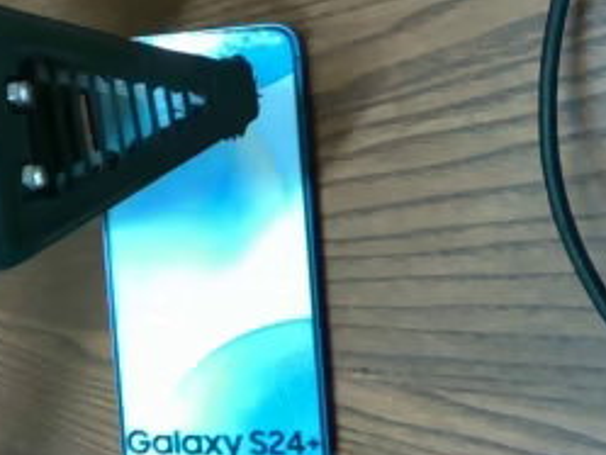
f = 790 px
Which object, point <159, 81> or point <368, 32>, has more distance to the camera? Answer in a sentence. Point <368, 32> is farther.
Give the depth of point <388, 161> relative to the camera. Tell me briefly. 25.6 cm, roughly.
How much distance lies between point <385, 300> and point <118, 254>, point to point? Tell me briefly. 10.2 cm
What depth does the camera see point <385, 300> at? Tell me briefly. About 26.4 cm from the camera.
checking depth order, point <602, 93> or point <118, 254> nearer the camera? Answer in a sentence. Point <602, 93> sits closer.
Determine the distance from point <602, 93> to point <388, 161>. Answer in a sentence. That's roughly 7.1 cm.
